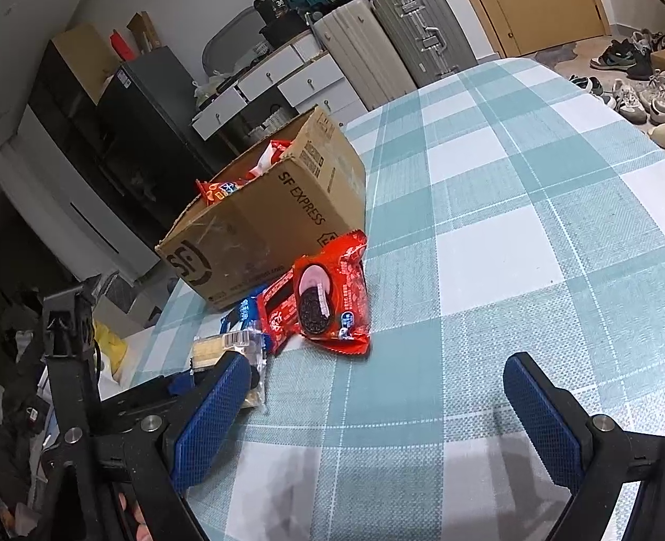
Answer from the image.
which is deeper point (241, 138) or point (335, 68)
point (241, 138)
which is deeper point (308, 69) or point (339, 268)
point (308, 69)
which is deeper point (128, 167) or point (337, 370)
point (128, 167)
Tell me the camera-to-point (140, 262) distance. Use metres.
3.10 m
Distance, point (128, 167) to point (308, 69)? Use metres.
1.82 m
